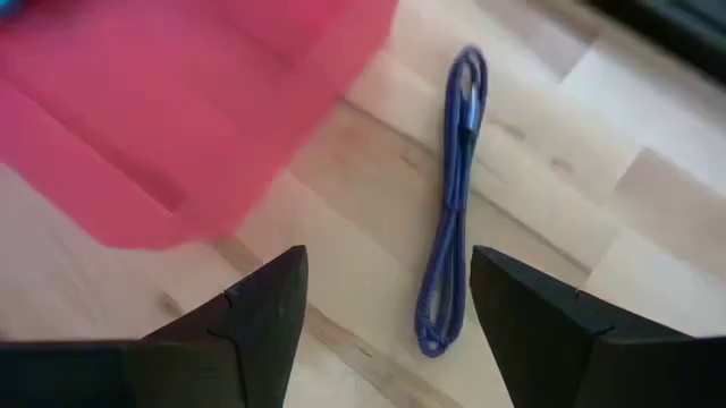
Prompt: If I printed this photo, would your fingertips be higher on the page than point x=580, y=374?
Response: yes

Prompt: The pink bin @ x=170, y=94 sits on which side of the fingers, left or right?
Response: left

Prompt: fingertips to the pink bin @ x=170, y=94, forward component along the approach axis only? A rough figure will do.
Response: about 0.12 m

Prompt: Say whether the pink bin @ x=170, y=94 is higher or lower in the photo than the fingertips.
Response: higher

